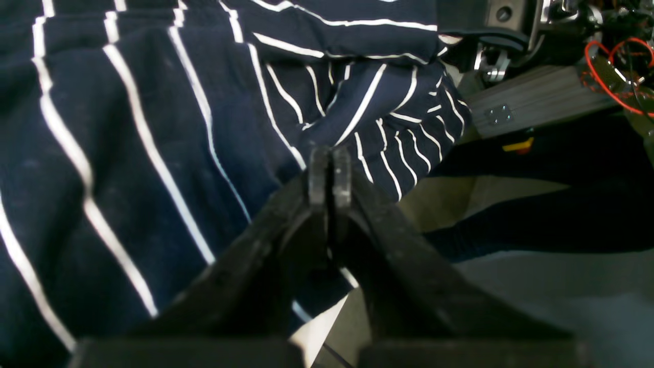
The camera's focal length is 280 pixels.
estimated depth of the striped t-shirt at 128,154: 119mm
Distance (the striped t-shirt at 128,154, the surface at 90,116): 19mm
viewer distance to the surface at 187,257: 127mm
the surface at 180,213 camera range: 127mm
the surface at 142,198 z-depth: 120mm
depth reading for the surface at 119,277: 113mm
